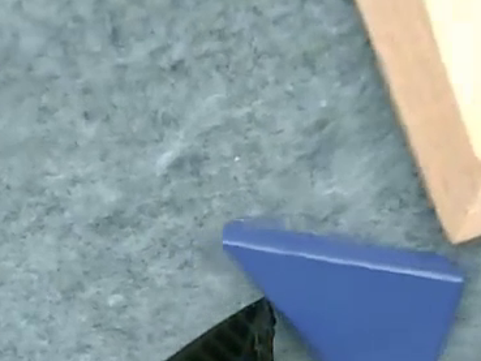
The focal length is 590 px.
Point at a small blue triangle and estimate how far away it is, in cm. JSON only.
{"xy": [372, 308], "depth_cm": 11.4}
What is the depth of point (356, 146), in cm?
11.1
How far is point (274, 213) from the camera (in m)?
0.117
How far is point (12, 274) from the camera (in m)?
0.124
